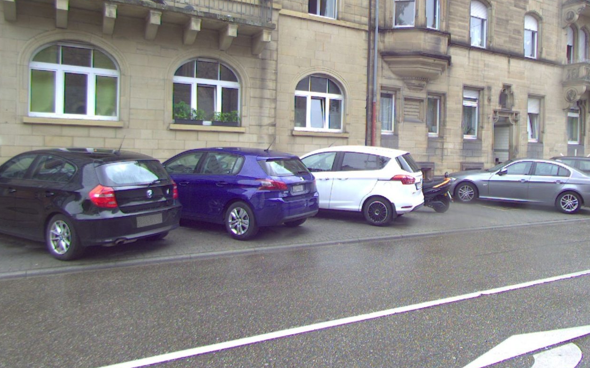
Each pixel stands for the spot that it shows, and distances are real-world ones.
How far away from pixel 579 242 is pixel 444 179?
152 inches

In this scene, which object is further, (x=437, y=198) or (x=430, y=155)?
(x=430, y=155)

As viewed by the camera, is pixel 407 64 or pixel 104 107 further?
pixel 407 64

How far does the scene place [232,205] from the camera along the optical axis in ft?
26.3

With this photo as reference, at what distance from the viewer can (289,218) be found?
29.7ft

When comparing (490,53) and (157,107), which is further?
(490,53)

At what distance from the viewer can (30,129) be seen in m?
11.6

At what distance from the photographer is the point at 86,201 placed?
6384 mm

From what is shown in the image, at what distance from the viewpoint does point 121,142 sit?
495 inches

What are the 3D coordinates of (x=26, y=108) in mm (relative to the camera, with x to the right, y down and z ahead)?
(-6434, -1767, 11780)

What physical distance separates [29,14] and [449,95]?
14.3 meters

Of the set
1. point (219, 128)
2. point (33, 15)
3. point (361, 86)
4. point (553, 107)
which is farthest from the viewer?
point (553, 107)

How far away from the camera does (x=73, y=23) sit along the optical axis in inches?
466

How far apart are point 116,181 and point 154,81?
22.3 feet

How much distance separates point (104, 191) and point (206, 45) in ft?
25.6

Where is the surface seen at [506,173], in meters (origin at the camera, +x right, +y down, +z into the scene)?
(6.06, -0.27, 12.83)

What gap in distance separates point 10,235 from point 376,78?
12.2m

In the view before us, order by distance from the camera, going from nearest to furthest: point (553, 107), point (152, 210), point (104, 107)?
point (152, 210) < point (104, 107) < point (553, 107)

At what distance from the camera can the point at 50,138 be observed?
466 inches

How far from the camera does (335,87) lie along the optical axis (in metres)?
16.5

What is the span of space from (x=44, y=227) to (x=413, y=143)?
13.6 metres

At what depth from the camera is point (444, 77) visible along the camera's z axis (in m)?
18.0

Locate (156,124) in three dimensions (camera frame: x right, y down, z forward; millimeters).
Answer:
(-3709, -1556, 12883)
